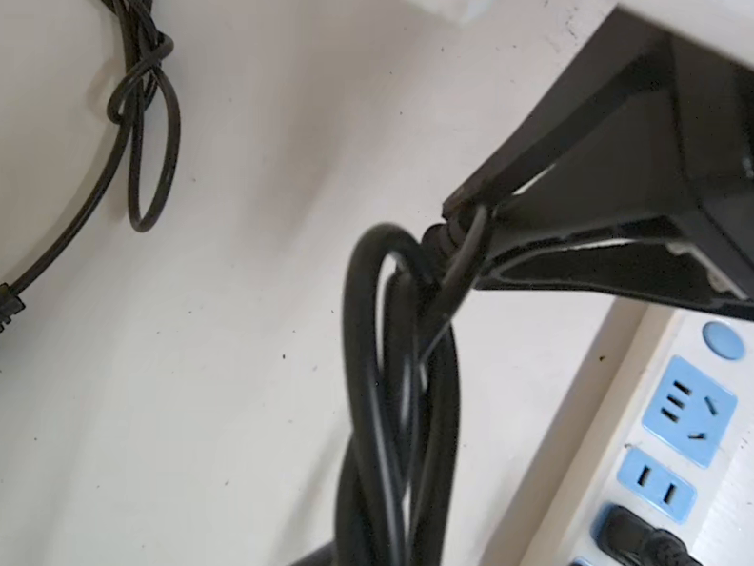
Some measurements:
Not the length, the width: how wide is one of the free blue sockets in inches? About 1.3 inches.
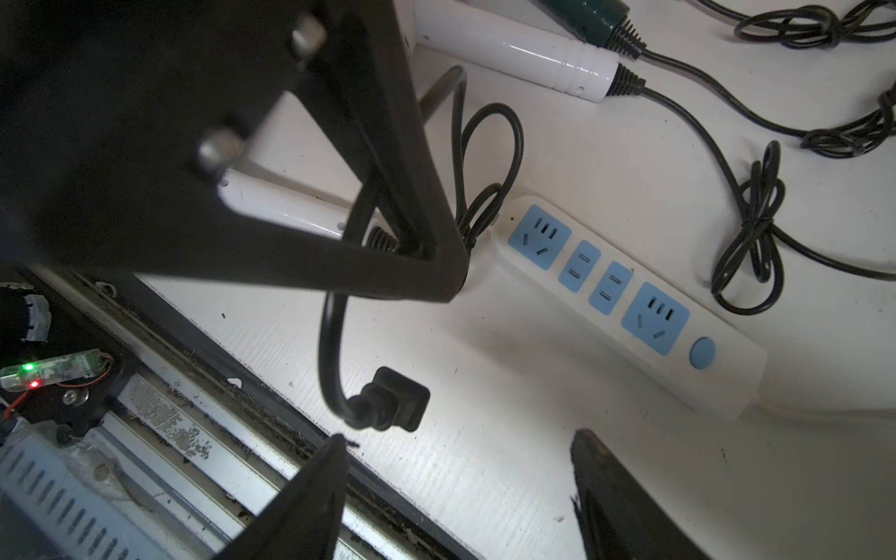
Not the length, the width: how wide is the white power strip in inches? About 2.1 inches.
